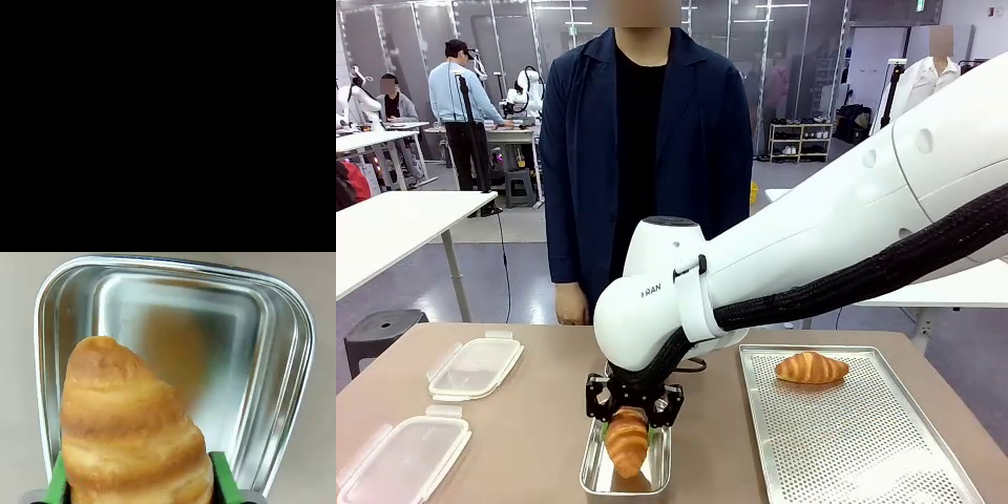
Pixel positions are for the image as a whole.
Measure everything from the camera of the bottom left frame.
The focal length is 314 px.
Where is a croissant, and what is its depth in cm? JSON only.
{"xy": [132, 447], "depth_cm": 9.7}
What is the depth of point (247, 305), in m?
0.167
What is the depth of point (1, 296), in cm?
19.8
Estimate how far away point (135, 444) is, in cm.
9.7
